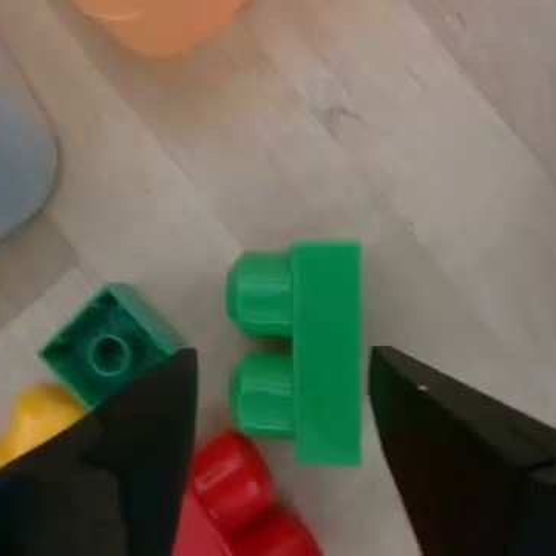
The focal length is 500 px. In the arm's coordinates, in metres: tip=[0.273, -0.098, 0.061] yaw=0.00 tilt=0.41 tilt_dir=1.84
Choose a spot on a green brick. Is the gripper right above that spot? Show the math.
Green brick: at (301, 371)
Where the gripper would land: (284, 349)
Gap right in the picture ~ 0.005 m
Gap up in the picture ~ -0.005 m
Picture right, in the arm's axes = (cos(yaw), sin(yaw)) = (cos(0.00), sin(0.00)) = (1.000, 0.000)
Picture up, in the arm's axes = (-sin(yaw), cos(yaw)) = (0.000, 1.000)
Move = gap right * picture right + gap up * picture up = 0.005 * (1.000, 0.000) + (-0.005) * (0.000, 1.000) = (0.005, -0.005) m
New position = tip + move = (0.273, -0.098) + (0.005, -0.005) = (0.278, -0.103) m
Distance to move = sqrt(0.005**2 + (-0.005)**2) = 0.007 m
Lined up (within 0.02 m)? 0.007 < 0.02, so yes
